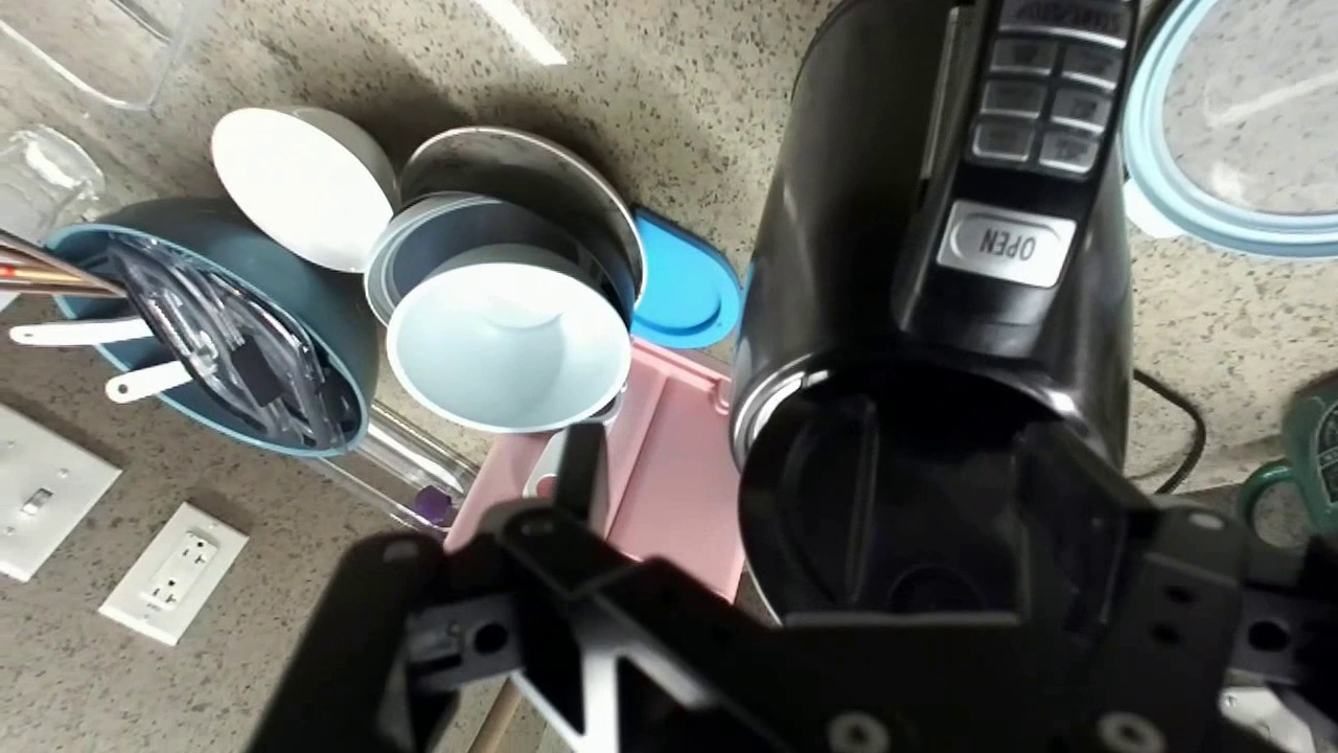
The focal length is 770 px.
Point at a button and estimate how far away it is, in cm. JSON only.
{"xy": [1015, 97], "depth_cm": 18.5}
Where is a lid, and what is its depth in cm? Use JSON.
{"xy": [690, 310], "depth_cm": 56.4}
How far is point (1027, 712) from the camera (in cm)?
8.3
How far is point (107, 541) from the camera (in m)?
0.697
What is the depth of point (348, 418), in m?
0.613
